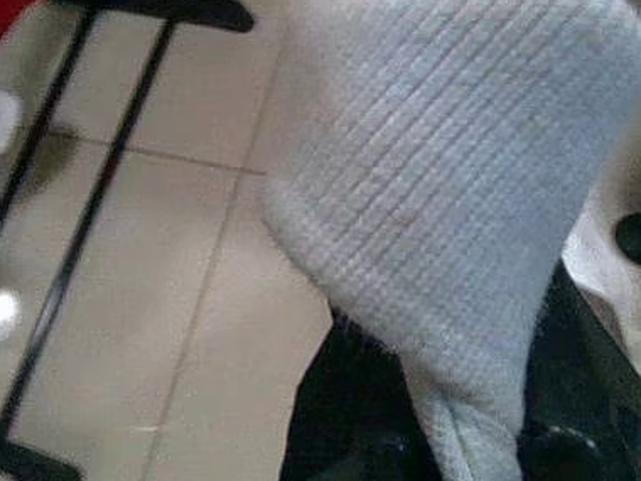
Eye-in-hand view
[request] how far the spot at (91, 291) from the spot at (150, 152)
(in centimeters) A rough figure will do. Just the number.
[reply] 20
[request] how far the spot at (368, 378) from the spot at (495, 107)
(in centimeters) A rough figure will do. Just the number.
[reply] 3
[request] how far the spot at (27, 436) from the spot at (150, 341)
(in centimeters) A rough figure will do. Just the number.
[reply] 20
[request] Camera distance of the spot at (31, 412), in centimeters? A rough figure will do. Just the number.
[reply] 96
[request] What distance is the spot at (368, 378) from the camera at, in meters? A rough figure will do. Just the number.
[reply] 0.07
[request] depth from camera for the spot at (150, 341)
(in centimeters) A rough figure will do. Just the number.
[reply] 93
